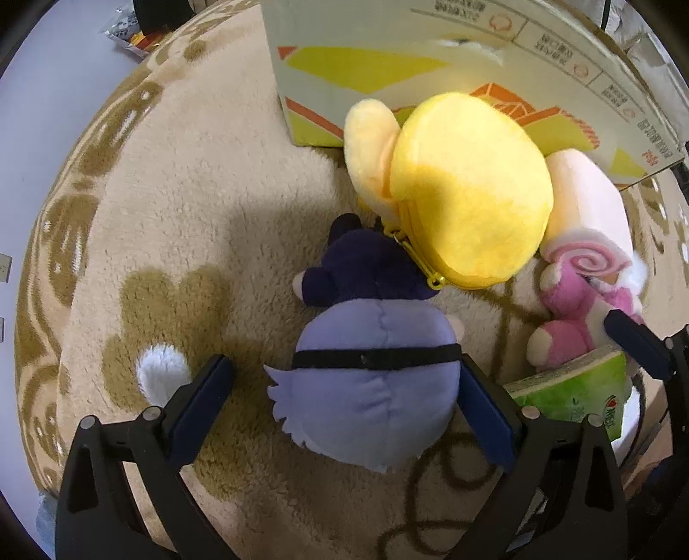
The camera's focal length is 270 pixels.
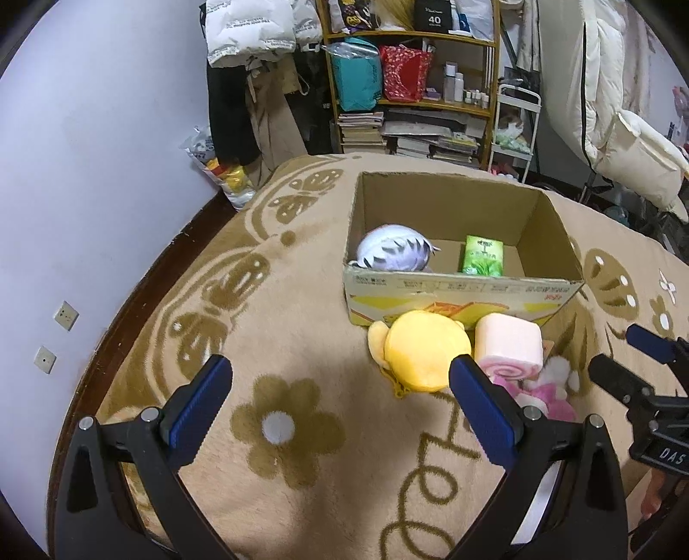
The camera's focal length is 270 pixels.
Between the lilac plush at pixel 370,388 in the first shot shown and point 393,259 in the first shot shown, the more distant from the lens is point 393,259 in the first shot shown.
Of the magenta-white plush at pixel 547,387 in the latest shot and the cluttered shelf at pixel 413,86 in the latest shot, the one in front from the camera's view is the magenta-white plush.
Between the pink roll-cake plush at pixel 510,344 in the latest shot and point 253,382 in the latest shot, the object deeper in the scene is point 253,382 in the latest shot.
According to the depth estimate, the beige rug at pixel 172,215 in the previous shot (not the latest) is 12.6 centimeters from the camera.
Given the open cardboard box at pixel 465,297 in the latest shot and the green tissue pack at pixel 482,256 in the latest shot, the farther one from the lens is the green tissue pack.
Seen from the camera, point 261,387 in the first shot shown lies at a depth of 11.1 centimeters.
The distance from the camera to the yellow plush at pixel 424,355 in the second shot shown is 22.6 centimeters.
